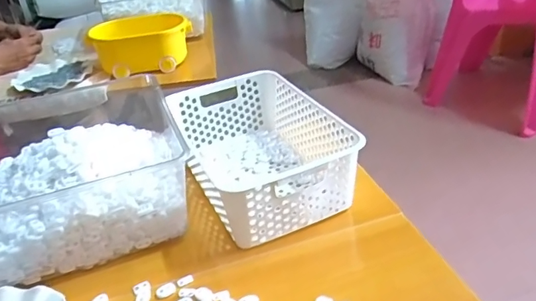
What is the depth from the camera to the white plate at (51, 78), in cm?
116.2
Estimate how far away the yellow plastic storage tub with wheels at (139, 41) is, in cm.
116.6
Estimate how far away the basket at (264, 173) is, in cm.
71.5
